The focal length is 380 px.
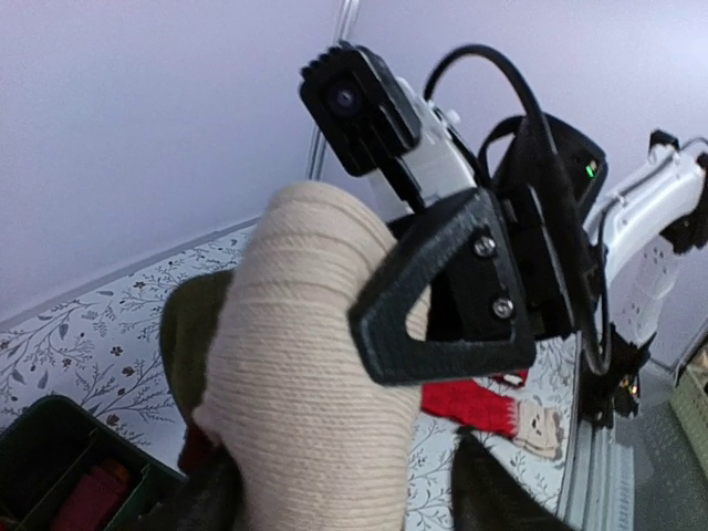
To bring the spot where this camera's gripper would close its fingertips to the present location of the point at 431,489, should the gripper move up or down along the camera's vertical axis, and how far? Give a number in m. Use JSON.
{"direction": "down", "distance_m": 0.201}

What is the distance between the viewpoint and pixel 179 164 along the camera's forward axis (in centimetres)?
59.6

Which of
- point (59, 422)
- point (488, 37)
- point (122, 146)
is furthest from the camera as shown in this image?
point (488, 37)

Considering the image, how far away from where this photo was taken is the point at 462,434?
43.4 centimetres

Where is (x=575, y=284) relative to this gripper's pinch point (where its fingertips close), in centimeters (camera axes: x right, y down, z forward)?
(9.1, -4.2, 4.1)

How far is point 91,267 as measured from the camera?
1.676 ft

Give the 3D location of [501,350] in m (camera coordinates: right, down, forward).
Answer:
(0.047, 0.028, 0.109)

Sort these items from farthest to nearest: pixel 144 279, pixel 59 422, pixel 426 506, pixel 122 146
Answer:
pixel 144 279
pixel 122 146
pixel 426 506
pixel 59 422

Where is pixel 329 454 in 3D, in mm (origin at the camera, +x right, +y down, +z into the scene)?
(-4, 34, 60)

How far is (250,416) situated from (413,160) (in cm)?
12.8

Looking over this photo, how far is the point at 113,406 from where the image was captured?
0.349m

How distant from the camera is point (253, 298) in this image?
0.228 feet

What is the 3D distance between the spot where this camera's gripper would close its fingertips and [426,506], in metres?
0.334

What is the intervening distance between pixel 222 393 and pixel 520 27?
80.7 centimetres

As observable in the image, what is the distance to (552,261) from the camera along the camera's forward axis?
13.1 centimetres

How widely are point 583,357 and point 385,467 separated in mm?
726

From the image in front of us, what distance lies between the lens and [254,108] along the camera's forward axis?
68.9 centimetres

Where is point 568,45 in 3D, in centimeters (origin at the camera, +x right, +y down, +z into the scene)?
(41.9, -41.3, 56.3)

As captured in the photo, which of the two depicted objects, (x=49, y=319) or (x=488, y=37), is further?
(x=488, y=37)

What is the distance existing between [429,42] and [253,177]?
48.3 centimetres

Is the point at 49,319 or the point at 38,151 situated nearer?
the point at 38,151

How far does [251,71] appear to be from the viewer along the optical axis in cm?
63.6

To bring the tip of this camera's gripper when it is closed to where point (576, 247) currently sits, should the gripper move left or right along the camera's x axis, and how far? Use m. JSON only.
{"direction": "right", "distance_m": 0.090}

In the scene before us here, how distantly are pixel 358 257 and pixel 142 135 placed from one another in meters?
0.569

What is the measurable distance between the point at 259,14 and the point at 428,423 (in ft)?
2.360

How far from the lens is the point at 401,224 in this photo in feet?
0.454

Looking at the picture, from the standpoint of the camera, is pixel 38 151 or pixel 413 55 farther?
pixel 413 55
